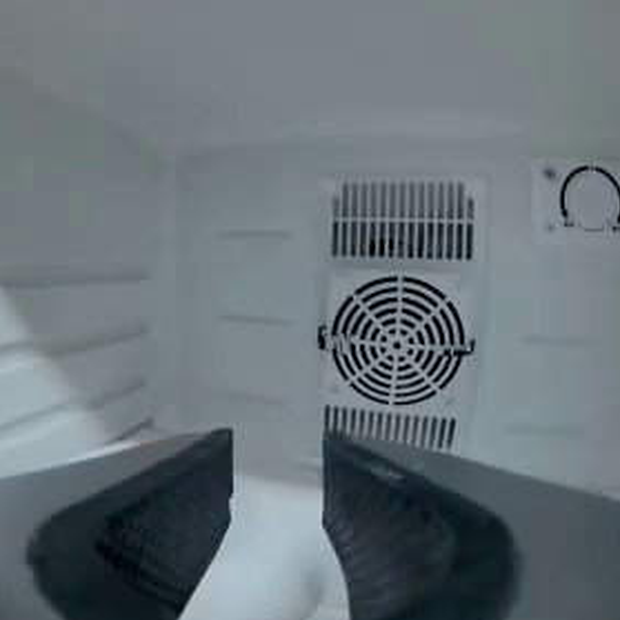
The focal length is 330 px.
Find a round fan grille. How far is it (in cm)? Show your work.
Location: (398, 332)
Edges: (336, 340), (465, 340)
Size in the image = 465 - 336 = 129 px
Real size: about 7.9 cm
Depth = focal length * real size / size in the image = 330 * 7.9 / 129 = 20.2 cm
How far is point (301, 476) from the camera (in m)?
0.218
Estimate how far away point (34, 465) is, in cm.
14.4
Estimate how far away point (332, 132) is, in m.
0.206
